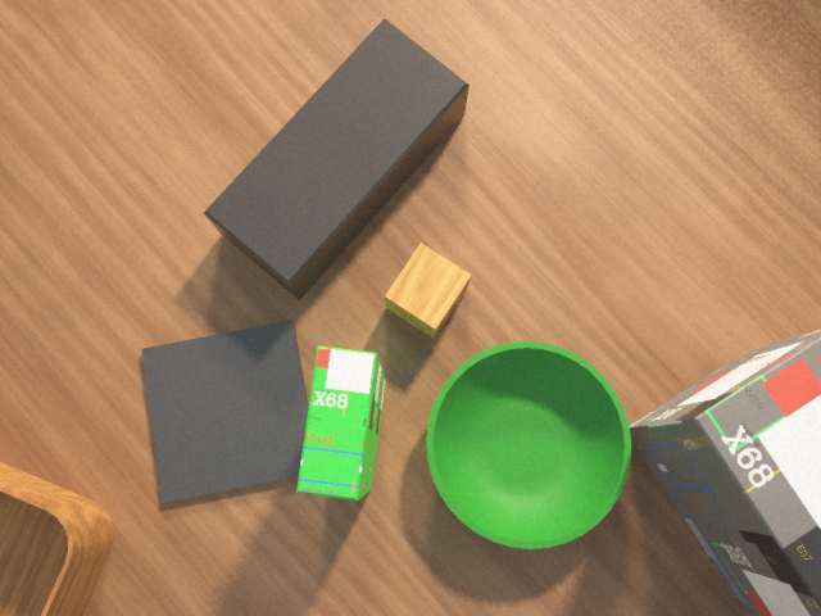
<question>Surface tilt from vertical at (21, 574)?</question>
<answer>90°.</answer>
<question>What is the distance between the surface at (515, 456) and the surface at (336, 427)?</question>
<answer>13 cm.</answer>
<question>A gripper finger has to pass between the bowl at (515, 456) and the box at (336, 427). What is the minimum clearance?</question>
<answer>2 cm.</answer>
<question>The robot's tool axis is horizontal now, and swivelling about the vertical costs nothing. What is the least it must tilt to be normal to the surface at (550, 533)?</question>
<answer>28°.</answer>
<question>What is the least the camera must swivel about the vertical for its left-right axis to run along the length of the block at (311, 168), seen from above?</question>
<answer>50°.</answer>
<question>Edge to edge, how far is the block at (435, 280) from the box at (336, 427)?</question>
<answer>3 cm.</answer>
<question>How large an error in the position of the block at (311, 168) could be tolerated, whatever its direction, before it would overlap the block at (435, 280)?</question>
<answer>3 cm.</answer>
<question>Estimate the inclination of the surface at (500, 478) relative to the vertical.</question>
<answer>90°.</answer>
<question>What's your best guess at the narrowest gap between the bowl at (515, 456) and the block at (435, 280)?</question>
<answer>2 cm.</answer>
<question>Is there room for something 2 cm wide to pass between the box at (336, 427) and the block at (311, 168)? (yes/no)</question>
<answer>Yes.</answer>
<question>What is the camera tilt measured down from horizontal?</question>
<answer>80°.</answer>
